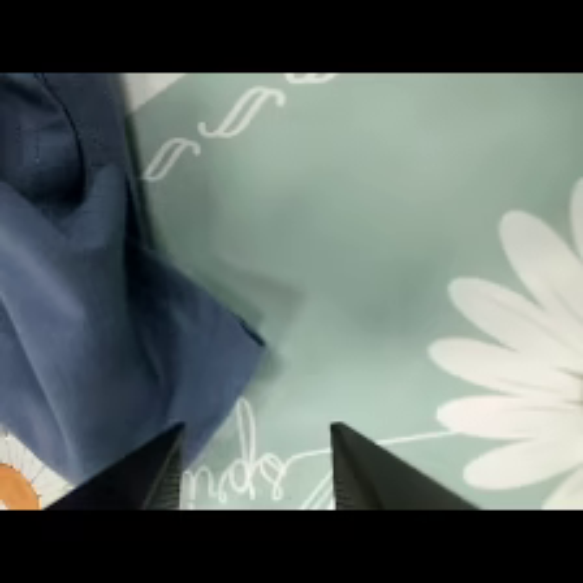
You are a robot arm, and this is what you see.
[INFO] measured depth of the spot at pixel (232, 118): 20 cm
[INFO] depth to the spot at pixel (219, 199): 21 cm
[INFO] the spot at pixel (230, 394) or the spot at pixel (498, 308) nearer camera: The spot at pixel (498, 308)
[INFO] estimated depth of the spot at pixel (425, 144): 17 cm
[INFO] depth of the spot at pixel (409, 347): 20 cm
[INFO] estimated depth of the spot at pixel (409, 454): 21 cm
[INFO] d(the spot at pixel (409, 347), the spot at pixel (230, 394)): 8 cm
